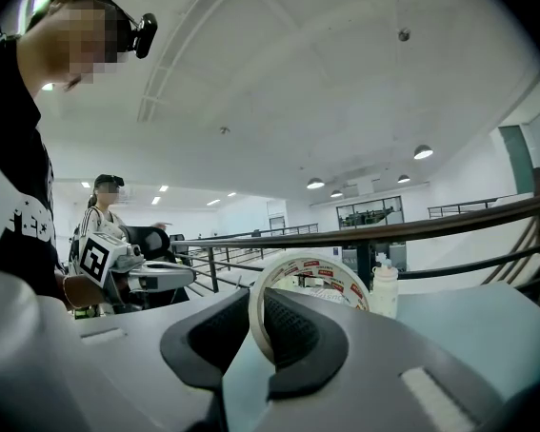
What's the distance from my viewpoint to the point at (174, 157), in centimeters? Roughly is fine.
About 261 centimeters
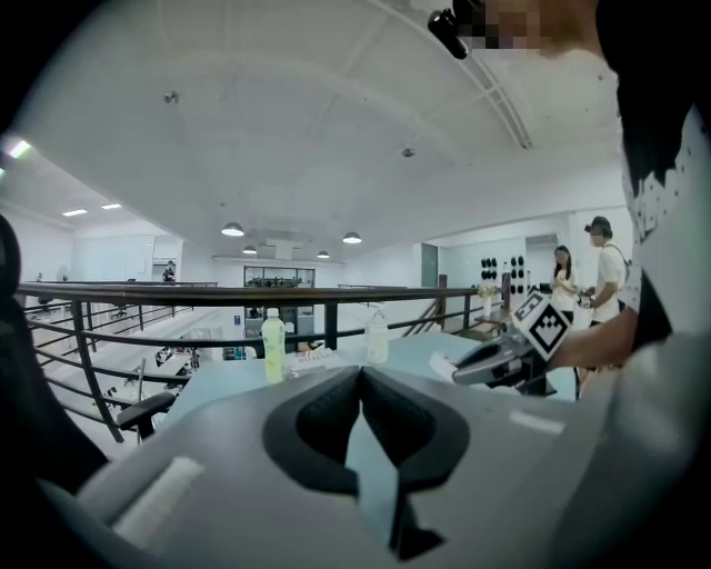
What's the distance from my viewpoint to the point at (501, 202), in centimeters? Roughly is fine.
About 241 centimeters
